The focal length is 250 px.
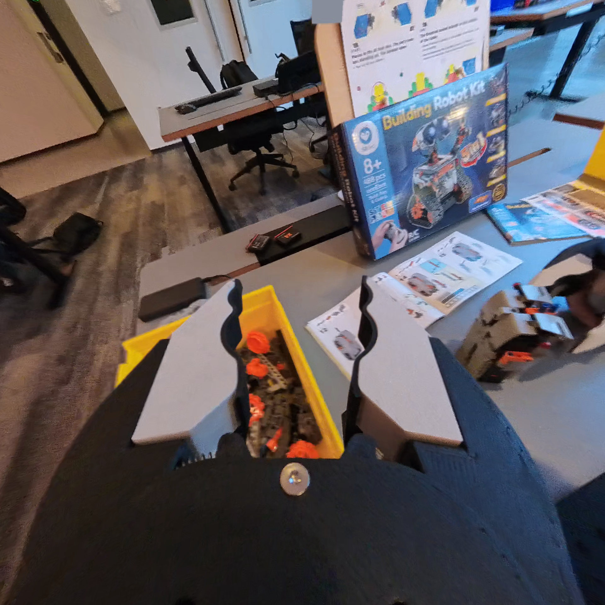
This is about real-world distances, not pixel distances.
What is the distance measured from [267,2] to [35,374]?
4.59 metres

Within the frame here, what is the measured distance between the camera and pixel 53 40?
489.1 centimetres

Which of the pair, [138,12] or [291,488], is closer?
[291,488]

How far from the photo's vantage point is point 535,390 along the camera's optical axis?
0.31 m

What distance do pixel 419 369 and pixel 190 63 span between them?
2.64 m

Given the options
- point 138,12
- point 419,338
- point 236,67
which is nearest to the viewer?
point 419,338

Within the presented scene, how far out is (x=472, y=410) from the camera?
0.07m

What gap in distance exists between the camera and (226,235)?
0.65 m

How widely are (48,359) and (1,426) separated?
36.4cm

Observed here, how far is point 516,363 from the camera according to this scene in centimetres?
26.9

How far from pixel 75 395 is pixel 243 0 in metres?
4.48

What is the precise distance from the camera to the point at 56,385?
133.5 centimetres

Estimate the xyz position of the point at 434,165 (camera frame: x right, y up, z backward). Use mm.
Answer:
(228, 237, -440)

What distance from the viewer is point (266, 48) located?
340.3 centimetres

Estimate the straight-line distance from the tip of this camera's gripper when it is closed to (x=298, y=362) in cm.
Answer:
17.8

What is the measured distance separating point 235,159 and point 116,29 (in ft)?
6.29

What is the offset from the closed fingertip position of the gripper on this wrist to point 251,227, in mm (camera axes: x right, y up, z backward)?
(-131, 178, -503)

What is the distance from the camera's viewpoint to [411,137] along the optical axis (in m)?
0.41

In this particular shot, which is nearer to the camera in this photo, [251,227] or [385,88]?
[385,88]

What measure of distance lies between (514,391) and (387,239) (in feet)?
0.95

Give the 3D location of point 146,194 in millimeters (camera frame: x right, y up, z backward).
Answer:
(-1753, 1216, -2851)

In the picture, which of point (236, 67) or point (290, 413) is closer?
point (290, 413)

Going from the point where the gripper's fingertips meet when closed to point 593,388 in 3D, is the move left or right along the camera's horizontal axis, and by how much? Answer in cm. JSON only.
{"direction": "right", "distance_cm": 34.1}

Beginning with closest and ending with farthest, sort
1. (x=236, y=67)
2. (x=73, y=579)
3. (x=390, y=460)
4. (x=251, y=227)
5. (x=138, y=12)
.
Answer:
1. (x=73, y=579)
2. (x=390, y=460)
3. (x=251, y=227)
4. (x=236, y=67)
5. (x=138, y=12)

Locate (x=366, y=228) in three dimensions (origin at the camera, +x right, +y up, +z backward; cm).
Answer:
(11.1, 12.9, -44.1)

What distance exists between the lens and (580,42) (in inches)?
85.18

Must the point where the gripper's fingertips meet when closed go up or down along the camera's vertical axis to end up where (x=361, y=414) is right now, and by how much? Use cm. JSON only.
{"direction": "down", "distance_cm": 4.6}
